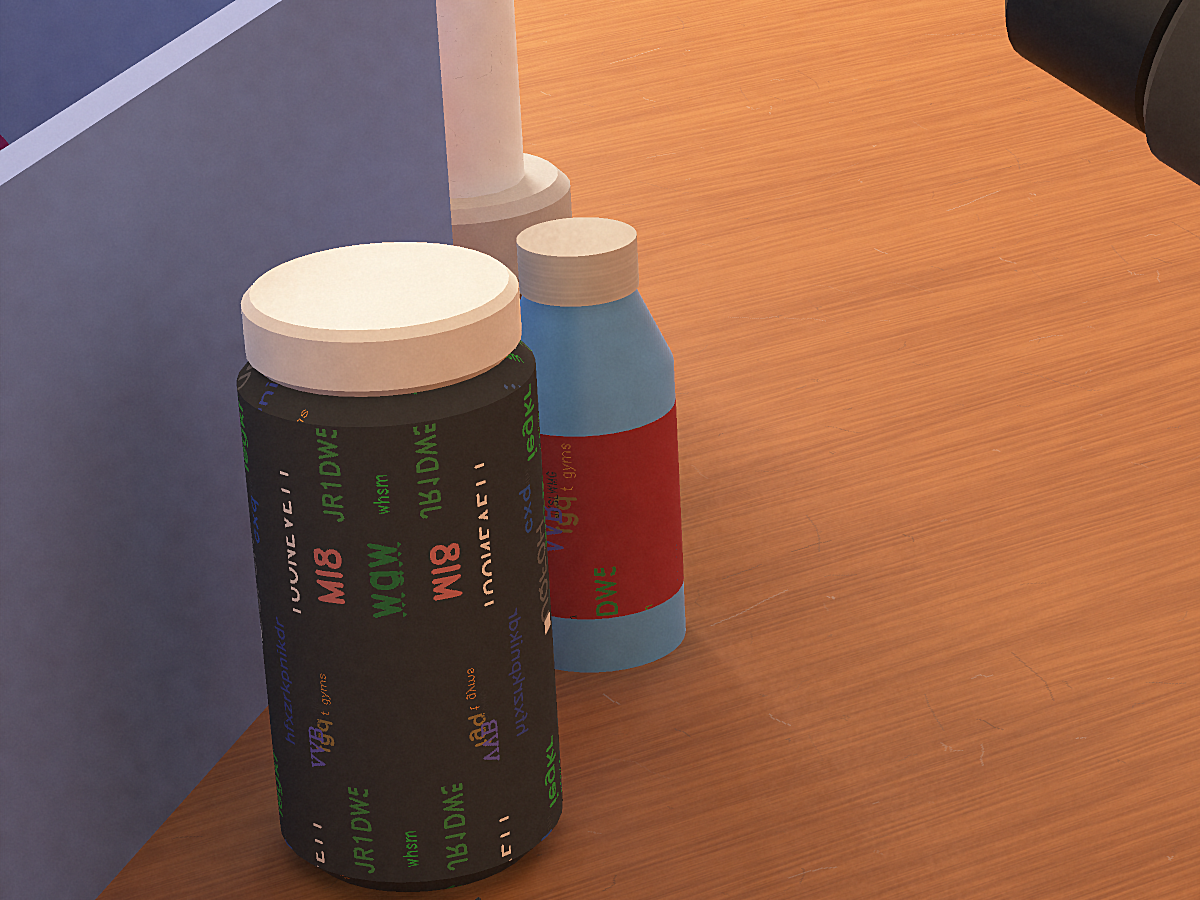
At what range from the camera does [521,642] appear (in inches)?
28.59

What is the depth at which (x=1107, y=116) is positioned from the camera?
125.9 cm

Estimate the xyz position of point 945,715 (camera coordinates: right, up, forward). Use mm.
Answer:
(85, -65, 808)

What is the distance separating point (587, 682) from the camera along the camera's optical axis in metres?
0.835

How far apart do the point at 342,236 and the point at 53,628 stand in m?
0.176

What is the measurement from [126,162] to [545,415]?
135 millimetres

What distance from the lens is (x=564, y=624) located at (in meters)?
0.836

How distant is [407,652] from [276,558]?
0.035 metres

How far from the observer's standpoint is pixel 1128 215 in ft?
3.773

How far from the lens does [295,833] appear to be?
2.446 feet

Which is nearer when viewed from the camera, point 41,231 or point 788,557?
point 41,231

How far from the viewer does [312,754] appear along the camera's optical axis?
2.395 feet

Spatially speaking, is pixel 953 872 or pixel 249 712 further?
pixel 249 712

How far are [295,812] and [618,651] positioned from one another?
0.407ft

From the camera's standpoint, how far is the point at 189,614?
0.783 meters

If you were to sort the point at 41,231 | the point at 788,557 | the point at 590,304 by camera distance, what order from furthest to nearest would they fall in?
the point at 788,557 → the point at 590,304 → the point at 41,231

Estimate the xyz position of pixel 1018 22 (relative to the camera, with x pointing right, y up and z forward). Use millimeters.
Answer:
(99, 101, 779)

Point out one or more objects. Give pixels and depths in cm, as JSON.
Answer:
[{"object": "jar", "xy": [401, 563], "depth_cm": 70.4}]
